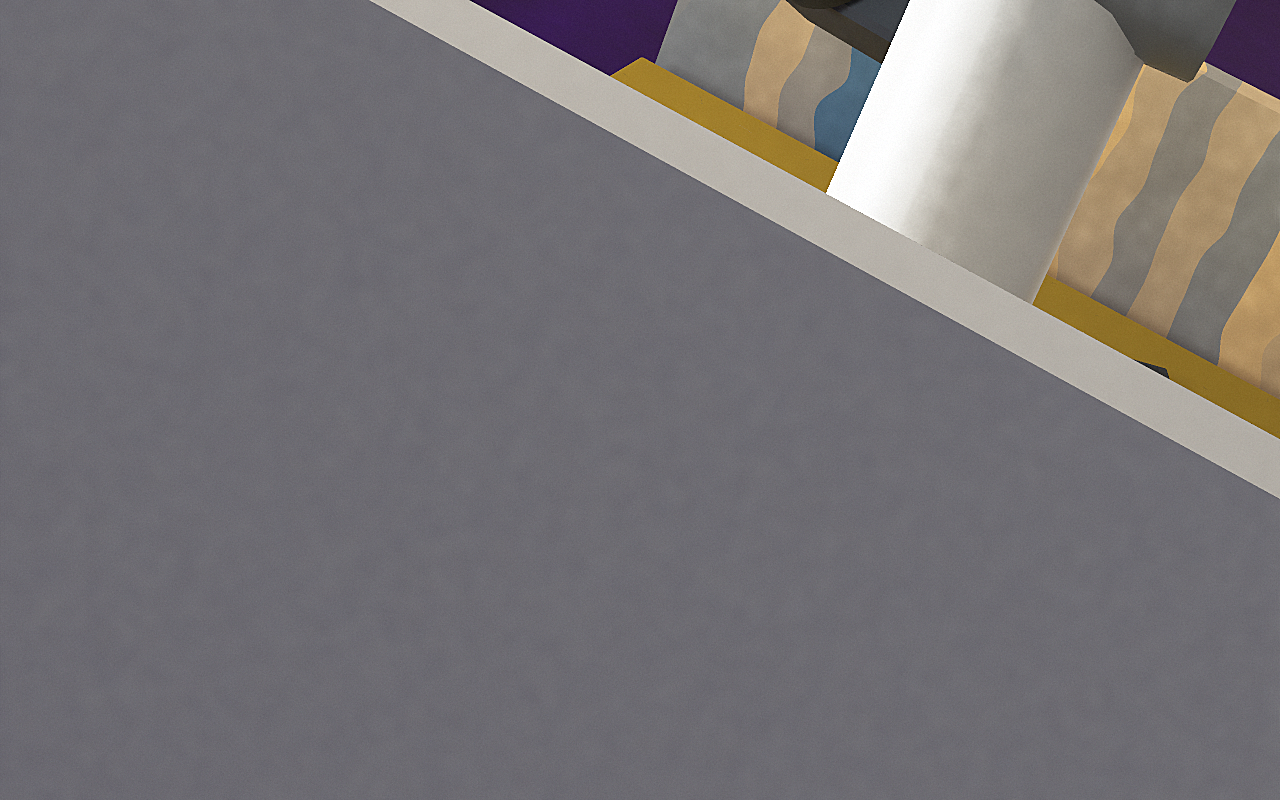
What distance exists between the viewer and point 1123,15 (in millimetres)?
623

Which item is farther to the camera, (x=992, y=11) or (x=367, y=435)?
(x=992, y=11)

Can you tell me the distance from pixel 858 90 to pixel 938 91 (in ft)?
3.222

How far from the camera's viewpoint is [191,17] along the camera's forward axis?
1.666 feet

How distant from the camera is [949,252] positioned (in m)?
0.638

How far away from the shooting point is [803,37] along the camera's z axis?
161.0 centimetres

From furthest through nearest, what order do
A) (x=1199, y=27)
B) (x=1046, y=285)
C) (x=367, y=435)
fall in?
(x=1046, y=285) > (x=1199, y=27) > (x=367, y=435)

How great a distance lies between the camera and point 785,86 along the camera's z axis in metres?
1.629

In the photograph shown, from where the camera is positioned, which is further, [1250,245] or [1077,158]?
[1250,245]

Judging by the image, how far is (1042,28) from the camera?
2.044 feet

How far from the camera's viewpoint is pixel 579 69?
1.613 feet

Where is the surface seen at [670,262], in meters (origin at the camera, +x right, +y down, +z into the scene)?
(0.006, -0.026, 0.479)

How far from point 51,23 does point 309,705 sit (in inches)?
6.20

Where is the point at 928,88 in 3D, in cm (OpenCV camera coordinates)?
(7.2, -7.7, 63.6)

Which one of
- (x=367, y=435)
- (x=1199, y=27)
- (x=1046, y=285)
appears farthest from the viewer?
(x=1046, y=285)

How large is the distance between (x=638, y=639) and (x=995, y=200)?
6.99 inches

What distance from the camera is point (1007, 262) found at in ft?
2.110

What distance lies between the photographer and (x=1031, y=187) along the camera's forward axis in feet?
2.086

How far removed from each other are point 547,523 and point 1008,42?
19.1cm

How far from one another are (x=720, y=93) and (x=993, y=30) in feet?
3.385

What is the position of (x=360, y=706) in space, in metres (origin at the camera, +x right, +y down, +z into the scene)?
(-0.061, 0.067, 0.558)

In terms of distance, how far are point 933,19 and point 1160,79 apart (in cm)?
91.5

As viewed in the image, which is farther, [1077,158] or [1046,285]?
[1046,285]
